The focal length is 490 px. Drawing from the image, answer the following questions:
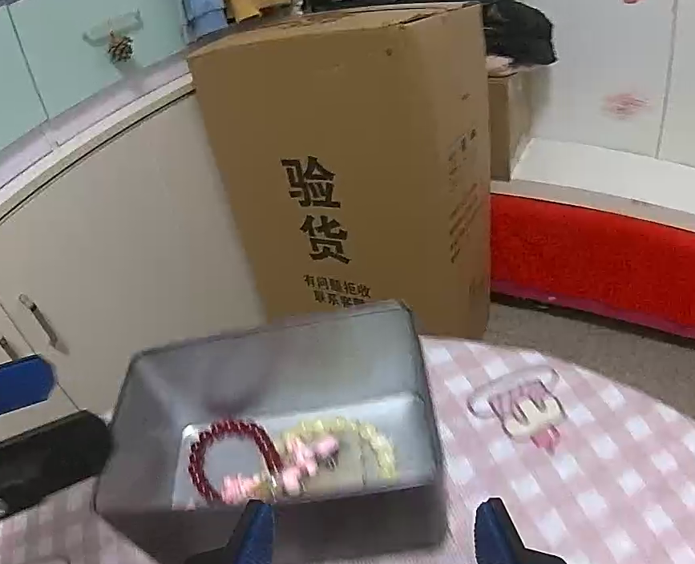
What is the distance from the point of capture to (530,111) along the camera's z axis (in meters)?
1.254

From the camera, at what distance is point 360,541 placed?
0.181 meters

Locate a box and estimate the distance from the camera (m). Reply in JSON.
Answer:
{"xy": [365, 171], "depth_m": 0.806}

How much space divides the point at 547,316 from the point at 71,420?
1.324 metres

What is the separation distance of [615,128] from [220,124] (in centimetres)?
101.3

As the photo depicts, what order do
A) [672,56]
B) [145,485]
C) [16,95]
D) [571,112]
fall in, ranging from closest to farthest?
[145,485] → [16,95] → [672,56] → [571,112]

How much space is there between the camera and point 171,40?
2.964 ft

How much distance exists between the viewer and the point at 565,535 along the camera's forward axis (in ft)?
0.611

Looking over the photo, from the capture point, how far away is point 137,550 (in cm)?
21.8

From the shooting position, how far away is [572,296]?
1.163m

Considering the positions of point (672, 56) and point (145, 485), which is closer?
point (145, 485)

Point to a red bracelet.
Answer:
[221,456]

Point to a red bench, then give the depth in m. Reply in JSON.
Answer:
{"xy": [632, 267], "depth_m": 1.029}

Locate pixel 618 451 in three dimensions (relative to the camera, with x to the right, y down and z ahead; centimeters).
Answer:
(13.8, 8.1, 21.4)

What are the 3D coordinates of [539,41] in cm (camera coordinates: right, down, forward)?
(43.0, -59.1, 101.2)

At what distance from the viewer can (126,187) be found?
2.598 feet

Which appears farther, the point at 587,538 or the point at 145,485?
the point at 145,485

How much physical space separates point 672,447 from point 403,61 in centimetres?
60.0

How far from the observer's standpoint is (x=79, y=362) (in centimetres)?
75.0

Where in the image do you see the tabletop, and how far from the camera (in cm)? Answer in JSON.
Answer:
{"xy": [616, 492], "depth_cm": 19.6}

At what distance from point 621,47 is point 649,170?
337 mm

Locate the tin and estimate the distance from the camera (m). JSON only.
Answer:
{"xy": [181, 412], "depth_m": 0.266}
